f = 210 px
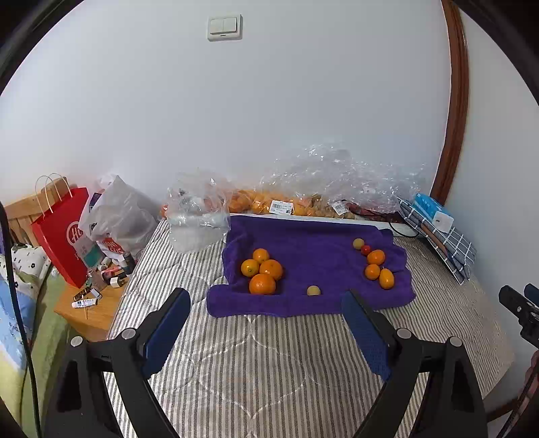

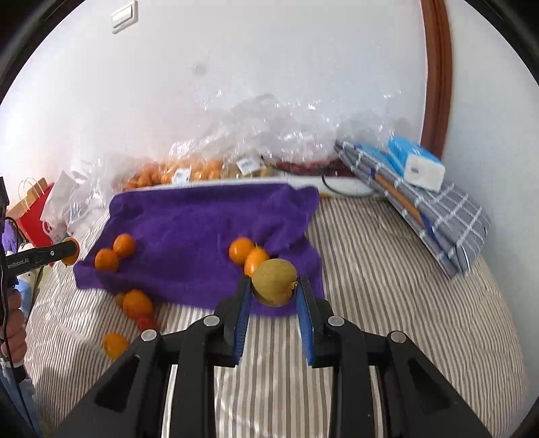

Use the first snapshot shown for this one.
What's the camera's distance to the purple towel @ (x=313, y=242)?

I'd say 45.5 centimetres.

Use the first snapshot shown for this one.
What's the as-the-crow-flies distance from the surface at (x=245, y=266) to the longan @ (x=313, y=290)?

roughly 12.3 centimetres

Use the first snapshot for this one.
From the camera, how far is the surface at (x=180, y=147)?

52.2 centimetres, roughly.

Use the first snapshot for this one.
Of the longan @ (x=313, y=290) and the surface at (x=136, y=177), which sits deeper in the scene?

Looks like the surface at (x=136, y=177).

